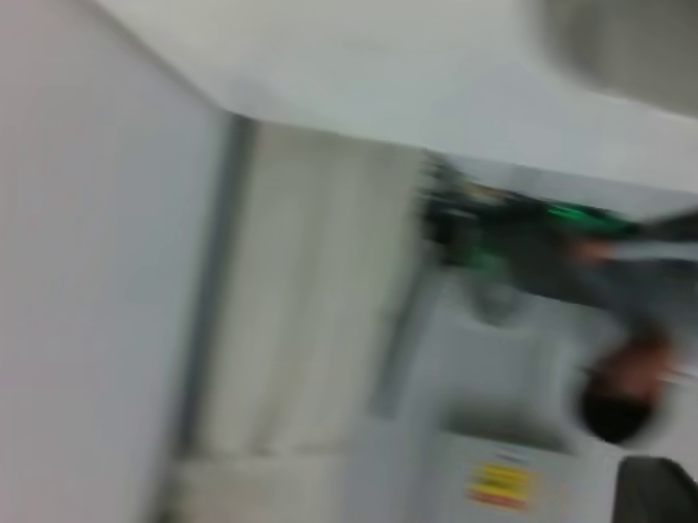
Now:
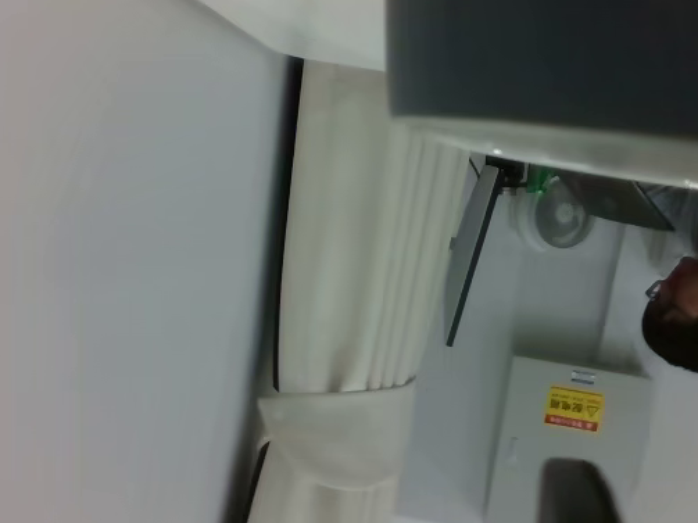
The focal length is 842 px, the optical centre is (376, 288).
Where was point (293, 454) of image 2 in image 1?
[209, 519]
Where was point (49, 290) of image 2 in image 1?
out of view
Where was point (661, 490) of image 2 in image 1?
out of view
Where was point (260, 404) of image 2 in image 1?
[177, 465]
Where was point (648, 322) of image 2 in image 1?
[573, 399]
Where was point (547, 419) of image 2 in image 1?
[473, 496]
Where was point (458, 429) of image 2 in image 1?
[384, 505]
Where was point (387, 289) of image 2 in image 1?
[315, 348]
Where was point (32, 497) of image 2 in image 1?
out of view
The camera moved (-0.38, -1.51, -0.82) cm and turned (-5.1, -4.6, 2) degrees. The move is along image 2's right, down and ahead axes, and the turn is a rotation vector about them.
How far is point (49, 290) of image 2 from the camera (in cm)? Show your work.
Match in image 1: out of view, so can't triangulate
Estimated depth: about 46.9 cm
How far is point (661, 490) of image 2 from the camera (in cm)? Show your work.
Match in image 1: out of view, so can't triangulate
Estimated depth: about 361.4 cm
